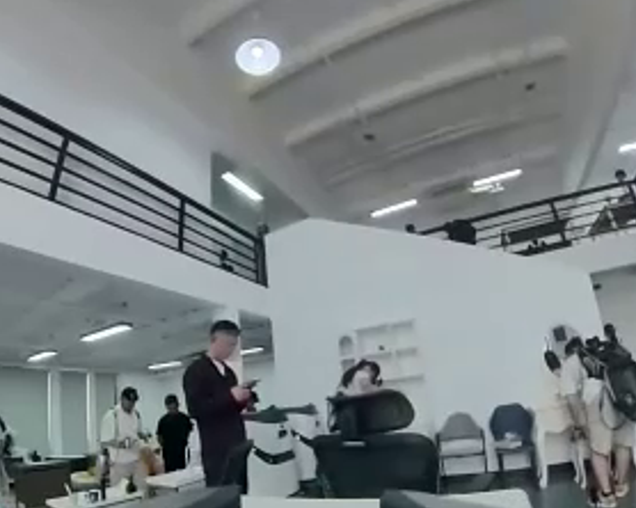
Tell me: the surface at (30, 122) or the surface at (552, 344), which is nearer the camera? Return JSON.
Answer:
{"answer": "surface at (30, 122)"}
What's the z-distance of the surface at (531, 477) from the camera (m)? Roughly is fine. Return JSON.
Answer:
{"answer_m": 2.8}
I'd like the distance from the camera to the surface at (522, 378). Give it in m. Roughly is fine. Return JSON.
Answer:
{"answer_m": 3.4}
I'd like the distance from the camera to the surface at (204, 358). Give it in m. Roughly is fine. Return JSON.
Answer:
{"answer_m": 2.2}
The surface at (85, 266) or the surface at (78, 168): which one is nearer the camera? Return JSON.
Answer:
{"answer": "surface at (85, 266)"}
